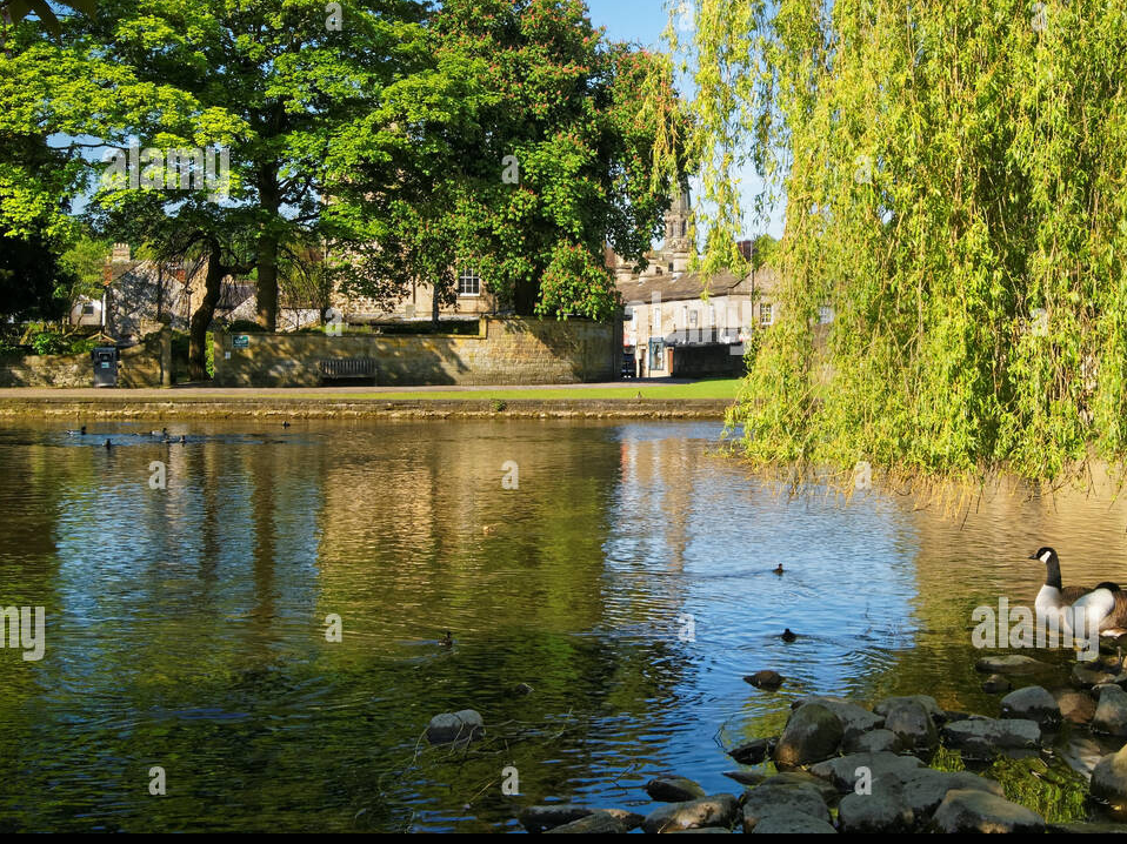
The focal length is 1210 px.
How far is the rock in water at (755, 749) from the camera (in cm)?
818.8
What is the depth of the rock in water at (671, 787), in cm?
730.9
